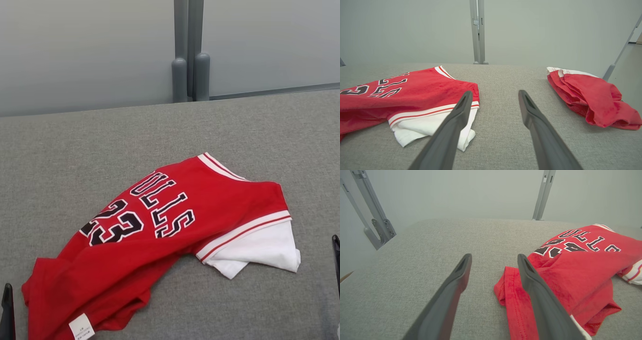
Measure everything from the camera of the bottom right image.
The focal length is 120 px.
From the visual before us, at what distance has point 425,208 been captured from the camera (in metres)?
0.653

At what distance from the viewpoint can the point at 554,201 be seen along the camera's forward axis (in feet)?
2.243

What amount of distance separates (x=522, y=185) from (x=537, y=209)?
0.180m

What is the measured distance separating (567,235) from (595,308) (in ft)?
0.507

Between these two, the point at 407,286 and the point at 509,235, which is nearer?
the point at 407,286

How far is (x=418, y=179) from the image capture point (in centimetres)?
55.5

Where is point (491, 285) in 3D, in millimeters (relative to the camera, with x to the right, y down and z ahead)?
(-1, 56, 197)

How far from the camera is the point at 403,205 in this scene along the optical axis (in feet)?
2.089

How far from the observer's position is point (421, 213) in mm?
671

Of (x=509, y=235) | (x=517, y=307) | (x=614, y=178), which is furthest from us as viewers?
(x=614, y=178)

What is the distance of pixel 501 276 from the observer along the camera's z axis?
210mm

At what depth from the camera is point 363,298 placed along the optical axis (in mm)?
173

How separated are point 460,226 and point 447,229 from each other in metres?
0.038

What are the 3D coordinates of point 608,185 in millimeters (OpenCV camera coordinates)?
(684, -395, 639)

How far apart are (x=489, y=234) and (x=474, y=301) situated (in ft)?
0.623

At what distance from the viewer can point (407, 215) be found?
0.673m

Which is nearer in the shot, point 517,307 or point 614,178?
point 517,307

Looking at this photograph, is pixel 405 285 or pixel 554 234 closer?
pixel 405 285

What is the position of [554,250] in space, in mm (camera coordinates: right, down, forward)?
(114, -3, 207)

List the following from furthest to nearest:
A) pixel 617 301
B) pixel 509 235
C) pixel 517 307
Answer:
pixel 509 235 > pixel 617 301 > pixel 517 307

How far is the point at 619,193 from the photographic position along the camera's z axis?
68.0 cm

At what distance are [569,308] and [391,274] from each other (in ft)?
0.931

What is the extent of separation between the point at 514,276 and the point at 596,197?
87.3cm
